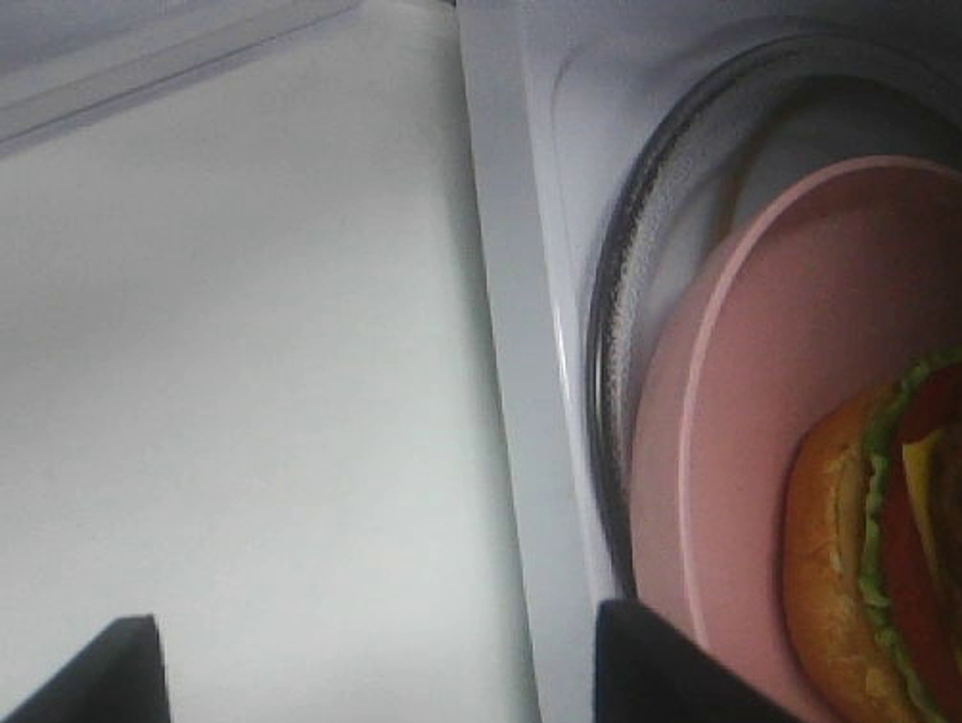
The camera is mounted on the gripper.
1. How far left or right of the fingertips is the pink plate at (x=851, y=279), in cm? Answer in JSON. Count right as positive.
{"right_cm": 15.6}
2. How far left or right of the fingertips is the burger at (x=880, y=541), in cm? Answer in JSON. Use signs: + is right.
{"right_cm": 13.5}
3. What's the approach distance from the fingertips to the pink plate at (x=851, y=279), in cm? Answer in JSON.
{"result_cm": 19.6}
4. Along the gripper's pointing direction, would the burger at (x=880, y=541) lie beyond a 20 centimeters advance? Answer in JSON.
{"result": false}
